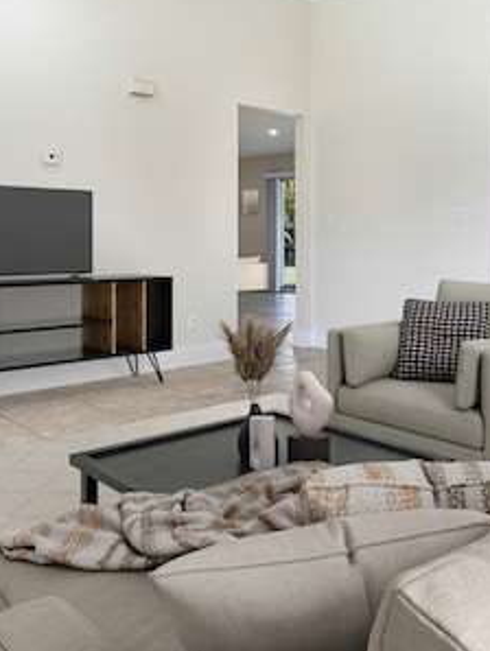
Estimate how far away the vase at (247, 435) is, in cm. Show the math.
Endpoints: (252, 402), (245, 473)
Physical span ≈ 22.4 cm
Apparent span = sqrt((252 - 245)^2 + (473 - 402)^2) = 71 px
Focal length ≈ 720 px
Depth = focal length * physical span / apparent span = 720 * 22.4 / 71 = 227.2 cm
